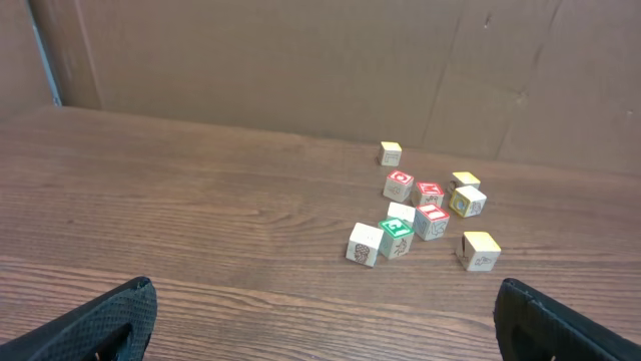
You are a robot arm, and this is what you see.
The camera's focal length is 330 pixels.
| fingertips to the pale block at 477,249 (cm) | 29 |
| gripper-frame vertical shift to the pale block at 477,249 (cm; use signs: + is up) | -14 |
